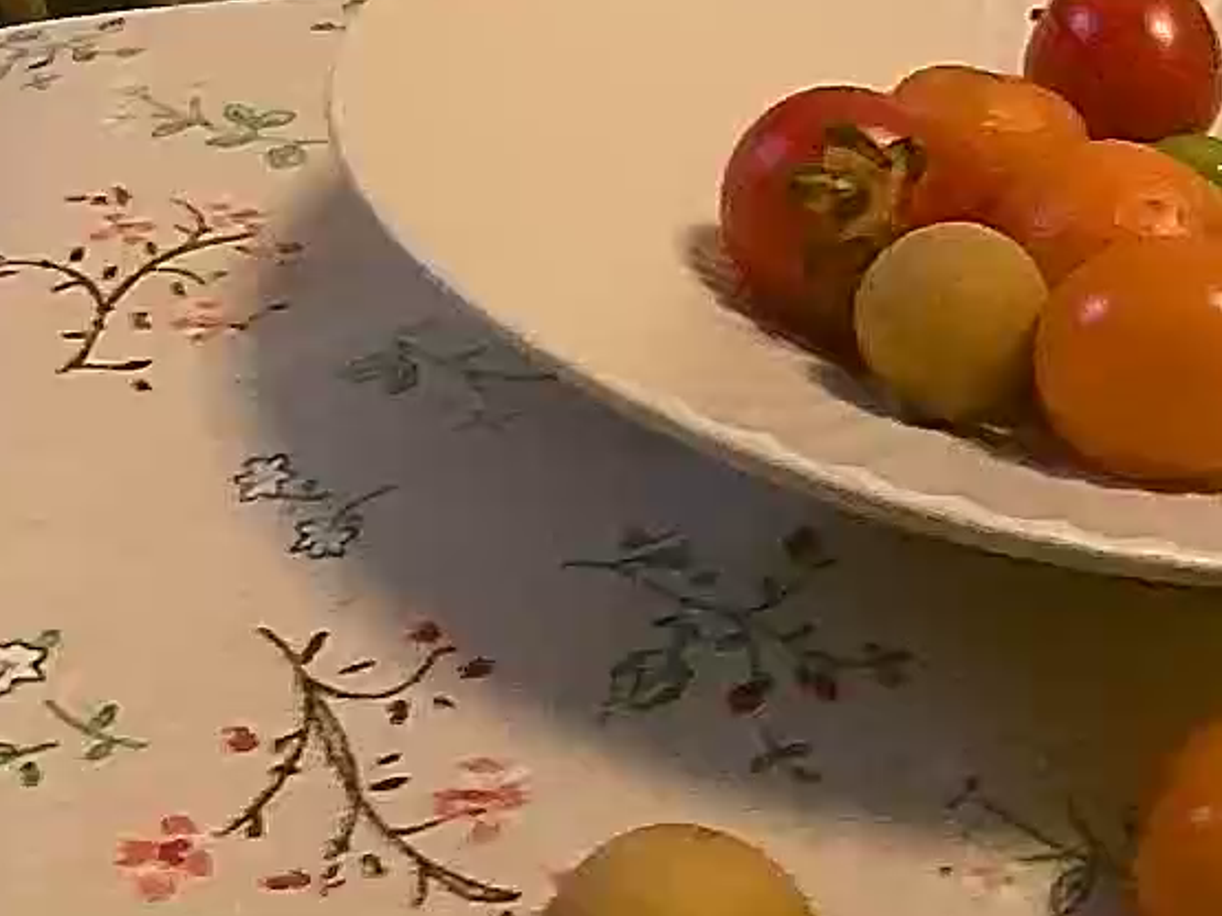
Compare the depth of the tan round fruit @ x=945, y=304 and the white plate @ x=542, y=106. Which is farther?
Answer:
The white plate sits farther back.
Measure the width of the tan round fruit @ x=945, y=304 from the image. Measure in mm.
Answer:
About 23 millimetres, judging by the image.
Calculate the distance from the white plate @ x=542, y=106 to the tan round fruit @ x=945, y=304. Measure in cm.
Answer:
I'd say 8.5 centimetres.
